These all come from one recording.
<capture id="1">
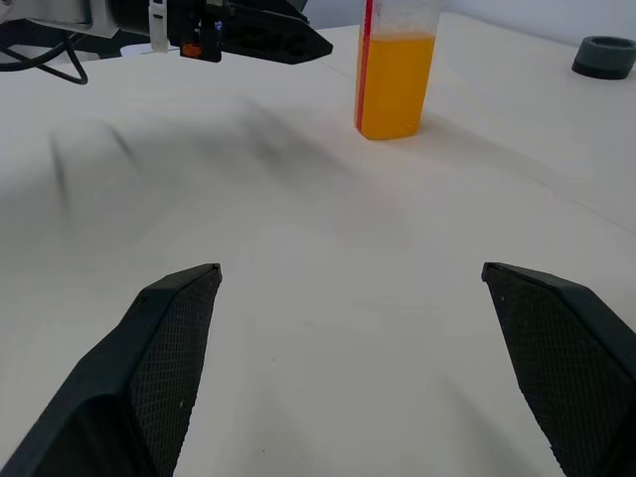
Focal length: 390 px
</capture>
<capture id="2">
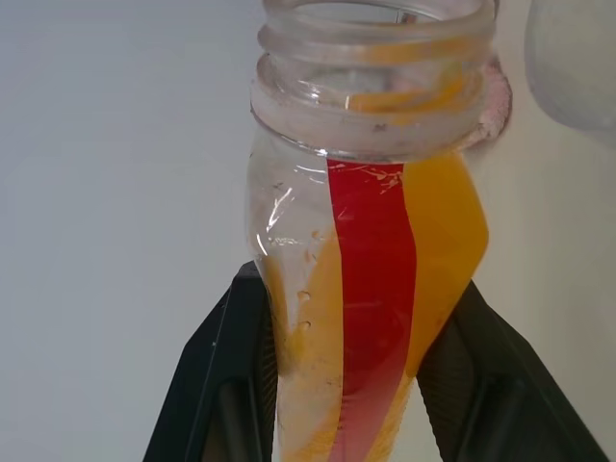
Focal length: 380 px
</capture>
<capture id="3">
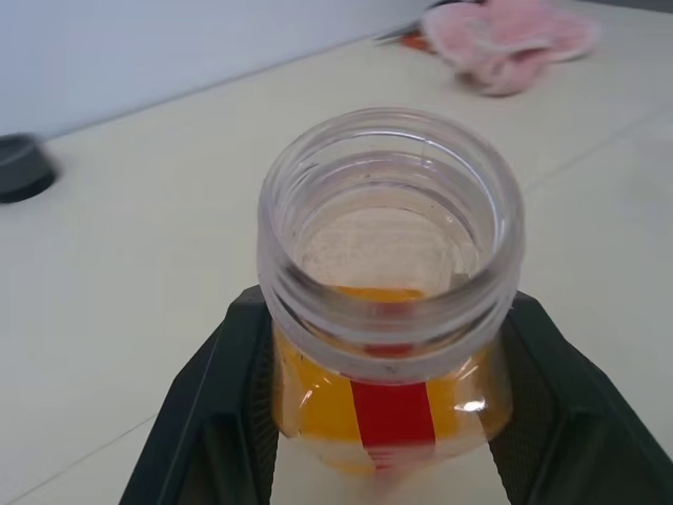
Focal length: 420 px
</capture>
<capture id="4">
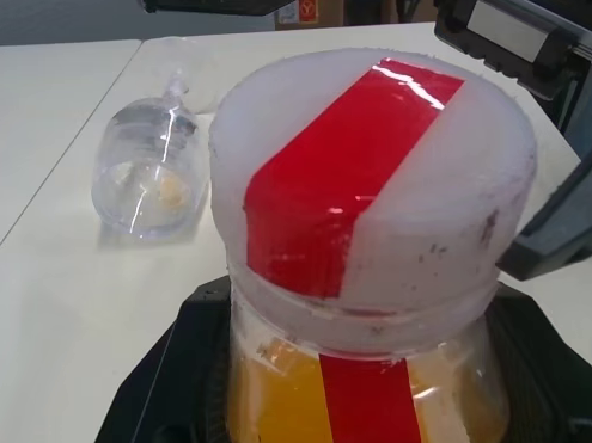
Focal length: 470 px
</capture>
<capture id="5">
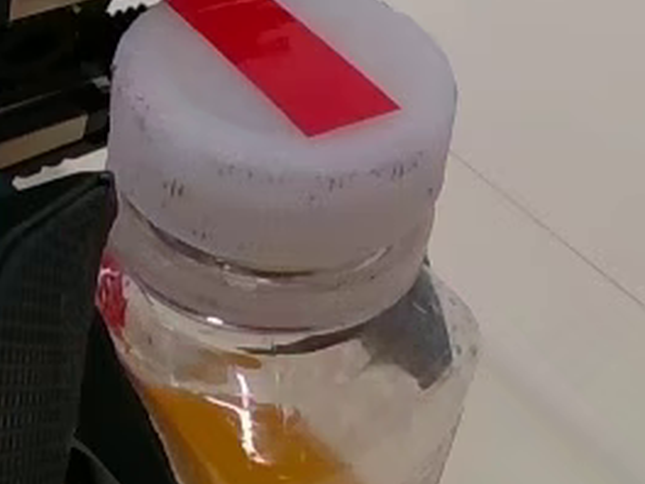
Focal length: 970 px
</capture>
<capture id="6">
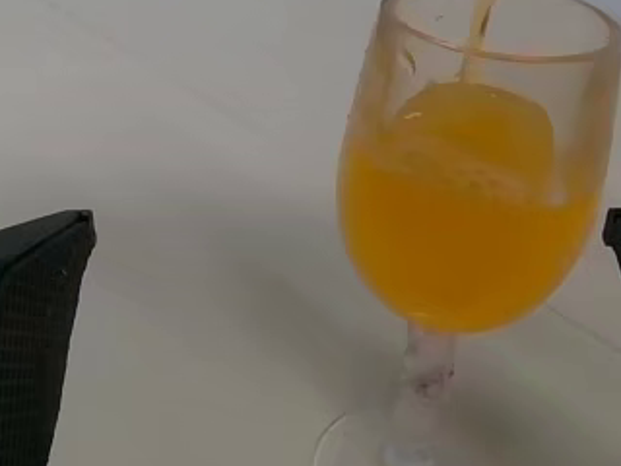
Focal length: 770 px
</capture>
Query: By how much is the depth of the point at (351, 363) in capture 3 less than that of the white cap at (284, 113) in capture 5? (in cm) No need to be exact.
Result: 4
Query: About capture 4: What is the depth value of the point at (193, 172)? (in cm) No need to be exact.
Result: 31
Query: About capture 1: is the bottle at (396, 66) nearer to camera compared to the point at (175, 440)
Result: no
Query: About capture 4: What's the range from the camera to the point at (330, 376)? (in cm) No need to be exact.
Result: 6
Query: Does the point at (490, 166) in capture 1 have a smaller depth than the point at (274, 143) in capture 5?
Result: no
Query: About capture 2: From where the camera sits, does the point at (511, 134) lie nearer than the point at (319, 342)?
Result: no
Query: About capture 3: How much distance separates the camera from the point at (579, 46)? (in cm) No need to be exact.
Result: 47
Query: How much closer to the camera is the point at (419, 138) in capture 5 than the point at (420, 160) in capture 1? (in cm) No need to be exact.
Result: 22
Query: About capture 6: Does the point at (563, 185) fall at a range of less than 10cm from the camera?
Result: no
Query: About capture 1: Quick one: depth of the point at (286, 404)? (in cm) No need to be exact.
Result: 16
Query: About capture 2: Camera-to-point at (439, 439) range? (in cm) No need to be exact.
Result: 8
